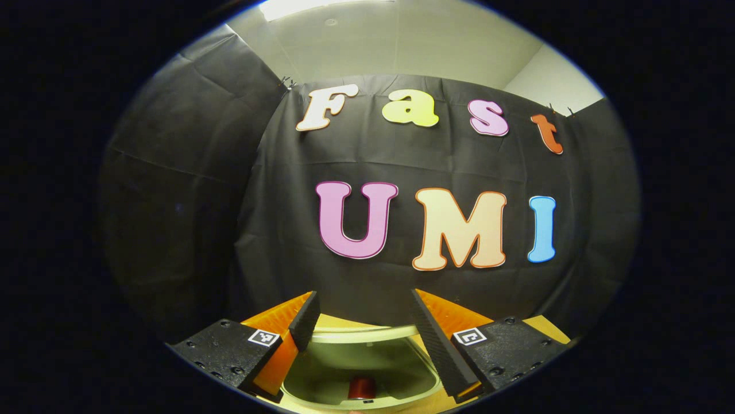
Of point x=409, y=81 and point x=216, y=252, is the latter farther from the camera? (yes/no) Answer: No.
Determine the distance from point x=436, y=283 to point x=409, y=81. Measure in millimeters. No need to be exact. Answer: Around 973 mm.
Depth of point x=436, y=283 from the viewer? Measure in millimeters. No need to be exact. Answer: Around 534 mm.
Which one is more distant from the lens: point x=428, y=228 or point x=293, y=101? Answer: Point x=293, y=101.
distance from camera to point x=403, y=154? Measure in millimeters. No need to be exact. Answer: Around 591 mm.
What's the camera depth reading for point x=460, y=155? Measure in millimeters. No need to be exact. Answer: Around 566 mm.
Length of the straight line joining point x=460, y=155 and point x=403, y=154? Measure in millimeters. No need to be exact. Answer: Around 206 mm.
